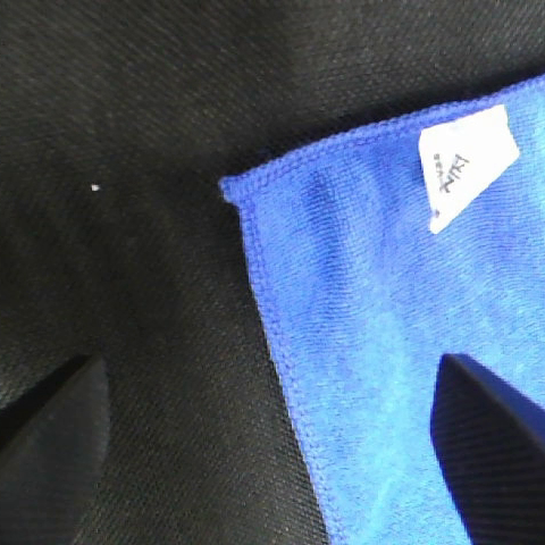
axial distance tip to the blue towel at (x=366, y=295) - 0.046 metres
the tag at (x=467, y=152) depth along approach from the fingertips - 0.054 metres
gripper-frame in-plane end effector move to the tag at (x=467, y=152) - Right: 0.055 metres, then up: 0.042 metres
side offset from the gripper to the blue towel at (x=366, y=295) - Right: 0.028 metres
